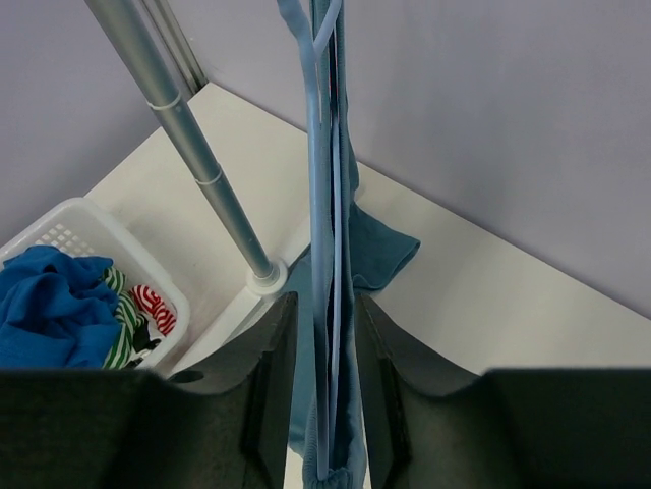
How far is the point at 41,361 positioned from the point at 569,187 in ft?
1.795

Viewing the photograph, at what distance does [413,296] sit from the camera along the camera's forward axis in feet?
1.699

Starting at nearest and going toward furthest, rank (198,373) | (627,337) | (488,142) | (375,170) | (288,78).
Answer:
(198,373) < (488,142) < (627,337) < (288,78) < (375,170)

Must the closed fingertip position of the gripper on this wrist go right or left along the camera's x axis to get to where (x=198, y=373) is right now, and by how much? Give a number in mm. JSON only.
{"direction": "left", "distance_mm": 23}

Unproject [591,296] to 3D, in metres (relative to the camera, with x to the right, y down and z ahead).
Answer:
(0.328, 0.060, 0.494)

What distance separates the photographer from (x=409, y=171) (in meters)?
0.561

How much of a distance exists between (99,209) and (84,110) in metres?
0.226

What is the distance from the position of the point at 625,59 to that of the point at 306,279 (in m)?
0.372

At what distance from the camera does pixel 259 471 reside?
0.233 ft

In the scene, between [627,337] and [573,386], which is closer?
[573,386]

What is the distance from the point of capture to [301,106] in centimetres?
60.8

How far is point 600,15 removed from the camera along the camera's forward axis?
0.267 m

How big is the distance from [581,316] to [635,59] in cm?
31.6

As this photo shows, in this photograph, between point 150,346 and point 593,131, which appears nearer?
point 593,131

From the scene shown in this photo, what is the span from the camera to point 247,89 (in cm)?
67.5

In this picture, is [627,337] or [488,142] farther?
[627,337]

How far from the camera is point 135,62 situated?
8.27 inches

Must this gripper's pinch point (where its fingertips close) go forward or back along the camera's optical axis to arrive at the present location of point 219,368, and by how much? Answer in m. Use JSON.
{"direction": "back", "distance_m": 0.070}

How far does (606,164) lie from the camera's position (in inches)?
13.91

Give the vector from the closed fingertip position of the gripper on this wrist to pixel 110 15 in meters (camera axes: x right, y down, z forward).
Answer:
(-0.102, -0.129, 0.037)

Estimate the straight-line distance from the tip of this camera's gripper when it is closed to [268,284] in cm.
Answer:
37.3

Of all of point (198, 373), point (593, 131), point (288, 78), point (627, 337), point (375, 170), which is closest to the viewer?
point (198, 373)

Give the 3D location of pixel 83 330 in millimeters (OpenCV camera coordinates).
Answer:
(-257, 85, 413)

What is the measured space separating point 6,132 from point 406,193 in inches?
22.56

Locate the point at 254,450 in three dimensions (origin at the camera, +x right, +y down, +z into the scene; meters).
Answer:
(-0.012, 0.033, 0.064)

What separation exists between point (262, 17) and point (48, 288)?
404 millimetres

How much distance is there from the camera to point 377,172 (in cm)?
60.6
